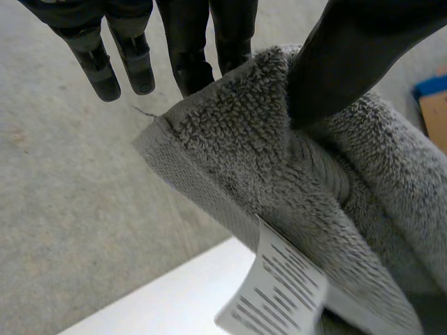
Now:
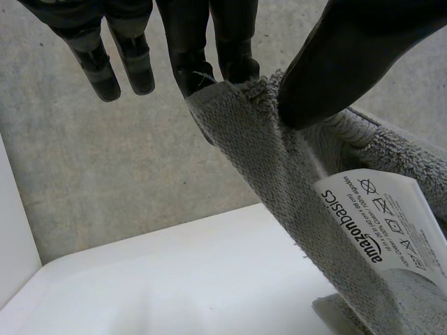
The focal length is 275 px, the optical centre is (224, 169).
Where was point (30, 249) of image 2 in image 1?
out of view
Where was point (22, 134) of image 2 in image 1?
out of view
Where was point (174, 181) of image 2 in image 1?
[81, 265]
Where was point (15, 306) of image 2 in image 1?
out of view
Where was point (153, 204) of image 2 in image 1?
[58, 298]
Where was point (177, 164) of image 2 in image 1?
[82, 244]
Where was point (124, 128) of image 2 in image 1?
[7, 217]
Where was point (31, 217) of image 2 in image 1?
out of view
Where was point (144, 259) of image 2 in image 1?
out of view
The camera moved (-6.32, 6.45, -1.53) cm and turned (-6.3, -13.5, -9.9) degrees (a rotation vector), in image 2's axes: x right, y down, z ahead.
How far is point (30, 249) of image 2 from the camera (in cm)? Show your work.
In image 1: out of view, so can't triangulate
Depth by eye ≈ 58.5 cm
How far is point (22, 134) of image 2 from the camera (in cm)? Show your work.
In image 1: out of view, so can't triangulate
Depth by eye ≈ 59.4 cm
